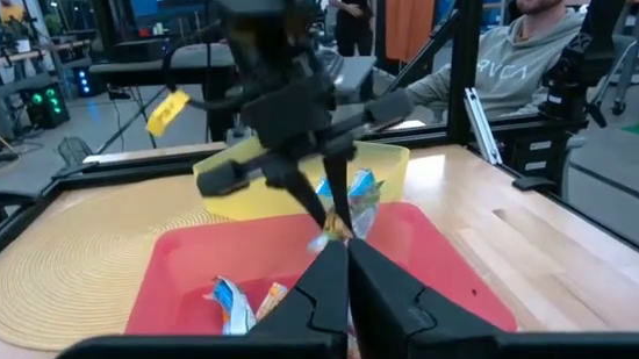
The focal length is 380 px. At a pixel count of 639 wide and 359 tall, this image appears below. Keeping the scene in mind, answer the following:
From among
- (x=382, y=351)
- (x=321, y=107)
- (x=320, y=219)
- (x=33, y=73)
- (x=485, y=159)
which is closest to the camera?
(x=382, y=351)

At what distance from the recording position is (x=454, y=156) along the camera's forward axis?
0.709m

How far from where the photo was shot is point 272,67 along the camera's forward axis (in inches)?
11.25

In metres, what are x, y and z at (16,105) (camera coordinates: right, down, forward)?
(-3.356, -0.825, 4.040)

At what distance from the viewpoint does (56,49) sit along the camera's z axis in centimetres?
418.7

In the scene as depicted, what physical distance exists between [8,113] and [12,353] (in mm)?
4699

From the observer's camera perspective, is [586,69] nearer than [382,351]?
No

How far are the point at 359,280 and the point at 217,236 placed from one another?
1.001 feet

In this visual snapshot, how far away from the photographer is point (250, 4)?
0.764 ft

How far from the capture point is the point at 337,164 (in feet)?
0.979

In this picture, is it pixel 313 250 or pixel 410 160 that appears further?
pixel 410 160

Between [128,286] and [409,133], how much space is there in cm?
60.3

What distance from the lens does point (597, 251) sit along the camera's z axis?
0.421 meters

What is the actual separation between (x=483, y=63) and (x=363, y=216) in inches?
60.79

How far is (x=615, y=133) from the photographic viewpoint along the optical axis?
11.108 feet

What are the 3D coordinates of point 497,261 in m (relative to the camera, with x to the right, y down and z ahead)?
(0.194, 0.090, 0.413)

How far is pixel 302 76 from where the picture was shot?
0.280 meters
